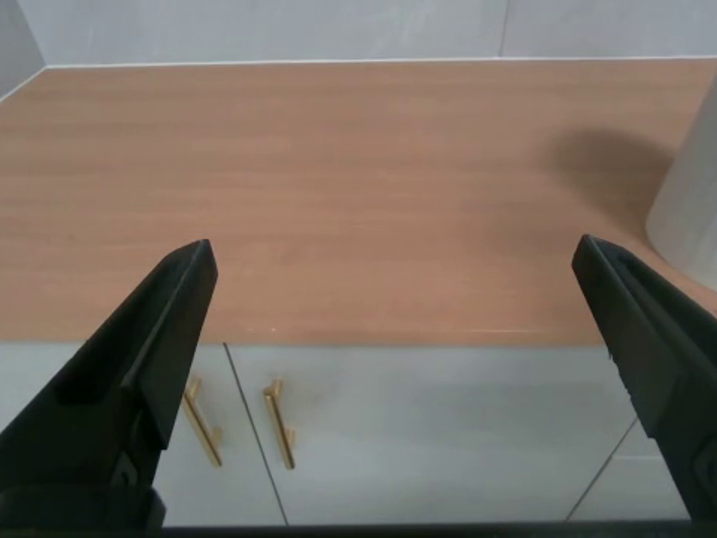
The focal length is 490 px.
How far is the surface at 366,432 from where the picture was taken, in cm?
About 52.1 centimeters.
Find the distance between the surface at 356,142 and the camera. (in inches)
About 24.4 inches.
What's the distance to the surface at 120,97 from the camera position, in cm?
About 73.5 centimeters.
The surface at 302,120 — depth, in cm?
About 66.8 centimeters.
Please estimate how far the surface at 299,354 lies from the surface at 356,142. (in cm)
About 32.1 centimeters.
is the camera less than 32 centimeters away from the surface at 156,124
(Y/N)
N.
